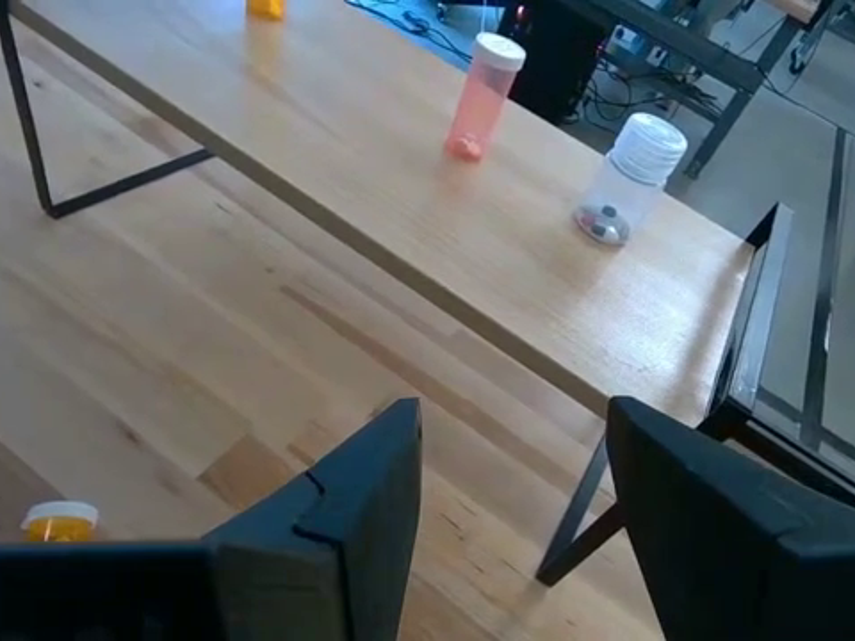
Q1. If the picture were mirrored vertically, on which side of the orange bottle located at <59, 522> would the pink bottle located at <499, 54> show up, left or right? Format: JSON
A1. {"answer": "right"}

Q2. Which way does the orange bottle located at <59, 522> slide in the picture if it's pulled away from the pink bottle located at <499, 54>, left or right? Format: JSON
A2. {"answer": "left"}

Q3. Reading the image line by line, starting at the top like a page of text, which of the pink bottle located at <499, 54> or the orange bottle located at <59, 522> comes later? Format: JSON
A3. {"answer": "the orange bottle"}

